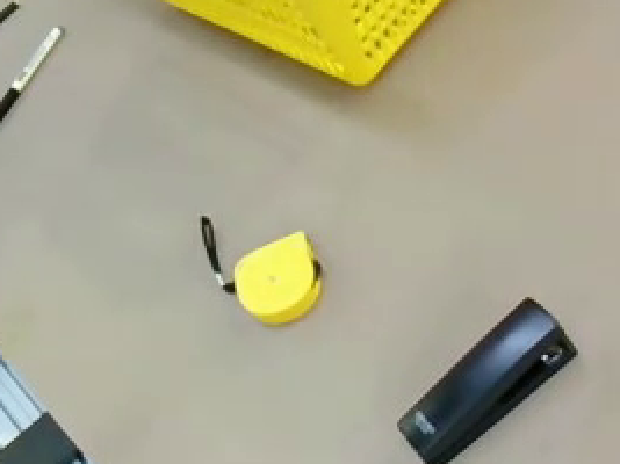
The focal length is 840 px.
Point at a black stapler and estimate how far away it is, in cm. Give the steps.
Pixel: (528, 346)
Opposite edges: (415, 452), (557, 321)
Size in the image = √((557 − 415)² + (452 − 321)²) = 193 px
True size ≈ 11.3 cm
Depth = focal length × true size ÷ size in the image = 840 × 11.3 ÷ 193 = 49.2 cm
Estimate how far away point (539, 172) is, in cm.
56.8
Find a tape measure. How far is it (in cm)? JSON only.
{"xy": [275, 281], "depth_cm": 59.2}
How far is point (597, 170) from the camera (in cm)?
54.9
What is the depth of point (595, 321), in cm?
50.2
